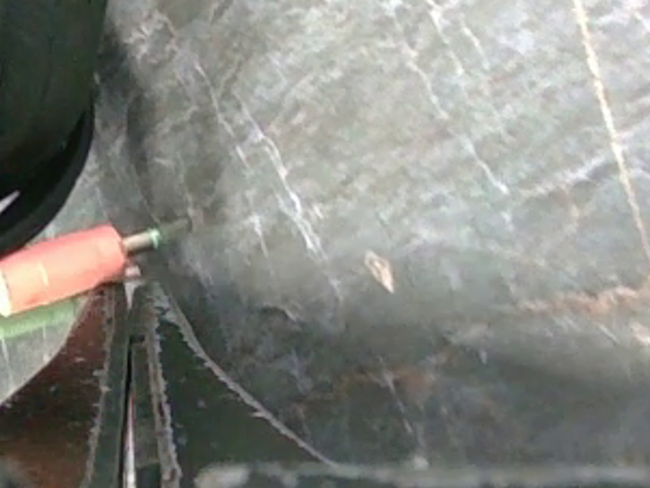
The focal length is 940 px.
lens-to-point at (642, 363) distance:
0.105 metres
the point at (411, 283) ↔ the point at (491, 374) distance:
0.015 metres
the point at (277, 29) observed depth:
0.138 metres
estimated depth of the point at (411, 283):
0.122 metres
depth reading for the point at (502, 366):
0.114 metres
